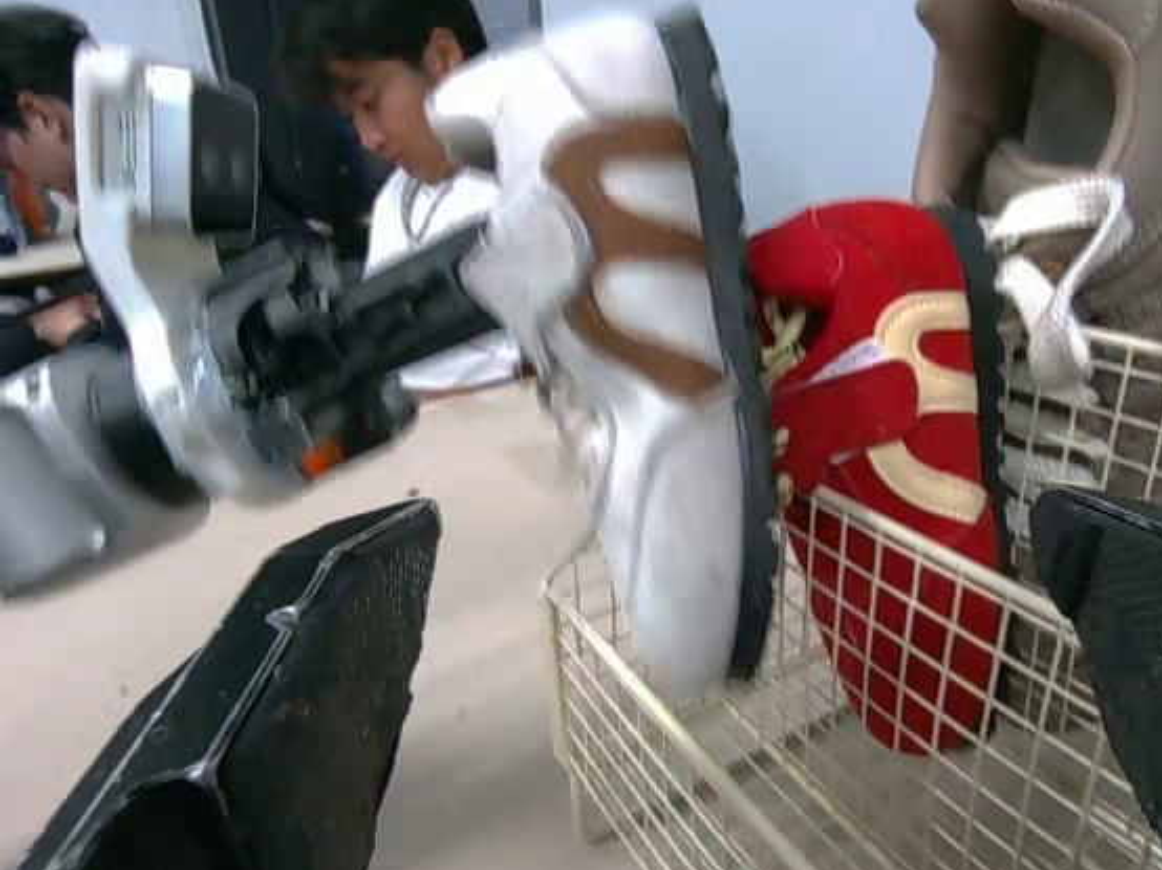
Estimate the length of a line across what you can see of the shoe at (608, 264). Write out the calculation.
Actual size ≈ 14.3 cm
Edge pixels: (561, 28), (696, 694)
Size in the image = √((696 - 561)² + (694 - 28)²) = 680 px
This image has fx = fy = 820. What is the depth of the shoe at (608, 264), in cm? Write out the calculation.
Distance from the camera = focal length · actual size / size in the image = 820 · 14.3 / 680 = 17.2 cm
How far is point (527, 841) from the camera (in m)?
0.280
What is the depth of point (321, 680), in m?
0.069
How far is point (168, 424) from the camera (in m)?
0.197
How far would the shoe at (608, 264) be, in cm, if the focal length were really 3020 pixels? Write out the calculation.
Distance from the camera = focal length · actual size / size in the image = 3020 · 14.3 / 680 = 63.5 cm
